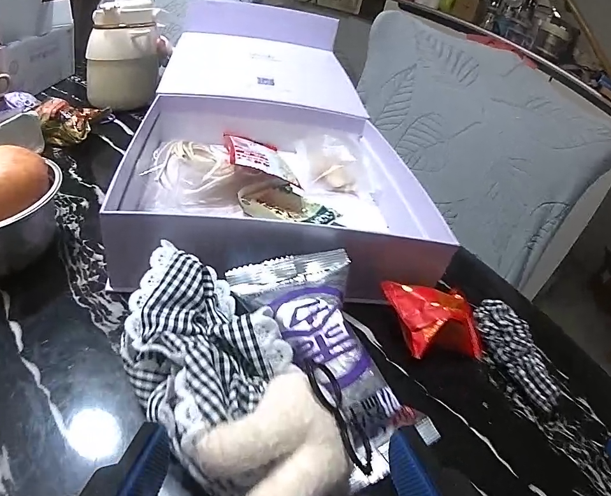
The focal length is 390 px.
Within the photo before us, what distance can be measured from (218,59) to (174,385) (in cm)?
42.1

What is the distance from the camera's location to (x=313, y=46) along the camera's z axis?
0.547m

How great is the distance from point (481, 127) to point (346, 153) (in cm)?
32.6

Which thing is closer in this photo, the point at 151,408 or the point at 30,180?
the point at 151,408

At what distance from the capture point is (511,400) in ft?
0.751

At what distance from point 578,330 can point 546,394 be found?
6.138ft

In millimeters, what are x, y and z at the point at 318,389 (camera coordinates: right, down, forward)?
(5, 52, 137)

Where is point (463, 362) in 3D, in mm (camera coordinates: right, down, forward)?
(110, 74, 245)

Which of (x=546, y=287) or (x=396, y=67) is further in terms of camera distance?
(x=546, y=287)

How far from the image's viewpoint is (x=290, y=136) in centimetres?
40.8

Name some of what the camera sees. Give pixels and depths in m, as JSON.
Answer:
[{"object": "brown round fruit", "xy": [0, 186], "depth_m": 0.178}, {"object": "steel bowl", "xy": [0, 233], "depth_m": 0.175}, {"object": "cream jar", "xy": [121, 55], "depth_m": 0.393}]

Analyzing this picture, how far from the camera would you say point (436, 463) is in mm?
86

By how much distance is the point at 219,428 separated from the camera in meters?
0.115

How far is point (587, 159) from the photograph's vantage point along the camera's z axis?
0.458 metres

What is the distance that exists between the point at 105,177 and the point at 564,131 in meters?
0.608

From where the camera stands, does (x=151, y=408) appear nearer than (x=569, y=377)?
Yes

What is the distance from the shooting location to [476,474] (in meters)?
0.179

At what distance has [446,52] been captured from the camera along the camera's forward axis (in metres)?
0.580
